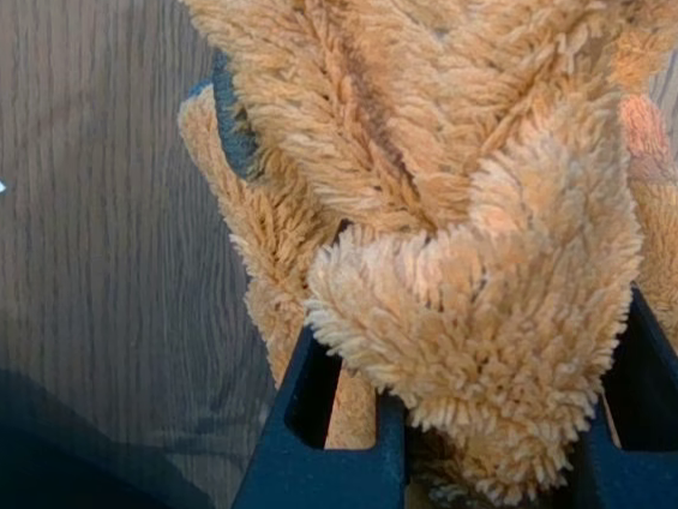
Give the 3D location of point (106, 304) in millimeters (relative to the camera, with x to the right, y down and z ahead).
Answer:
(-128, 27, 441)

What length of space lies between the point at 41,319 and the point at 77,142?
11.1 centimetres

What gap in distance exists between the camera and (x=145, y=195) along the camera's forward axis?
408 millimetres

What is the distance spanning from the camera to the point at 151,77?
38.1cm

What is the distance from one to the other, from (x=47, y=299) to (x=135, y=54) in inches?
5.98

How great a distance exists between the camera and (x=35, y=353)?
1.513ft

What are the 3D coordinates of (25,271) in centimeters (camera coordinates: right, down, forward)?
(-17.0, 0.9, 43.8)

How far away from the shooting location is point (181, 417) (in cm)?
47.0

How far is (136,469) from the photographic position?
0.495 meters

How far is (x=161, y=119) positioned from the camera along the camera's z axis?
1.278ft

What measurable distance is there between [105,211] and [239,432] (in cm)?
15.4

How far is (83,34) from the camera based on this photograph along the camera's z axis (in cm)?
37.6

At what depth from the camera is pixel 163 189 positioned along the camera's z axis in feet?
1.331

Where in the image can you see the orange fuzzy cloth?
[436,42]
